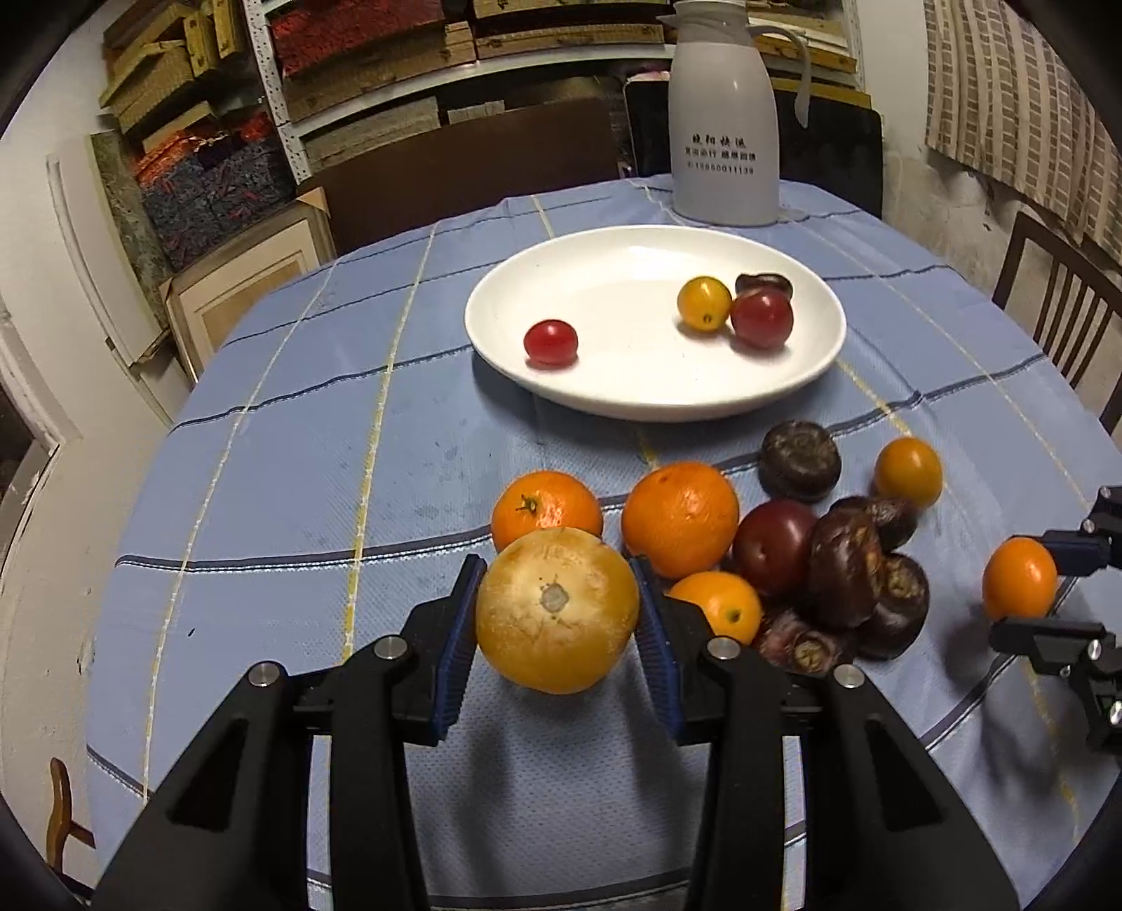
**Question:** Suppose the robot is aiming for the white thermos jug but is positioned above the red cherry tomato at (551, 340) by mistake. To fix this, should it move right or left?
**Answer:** Right

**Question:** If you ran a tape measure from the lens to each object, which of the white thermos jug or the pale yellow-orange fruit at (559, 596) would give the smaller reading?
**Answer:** The pale yellow-orange fruit

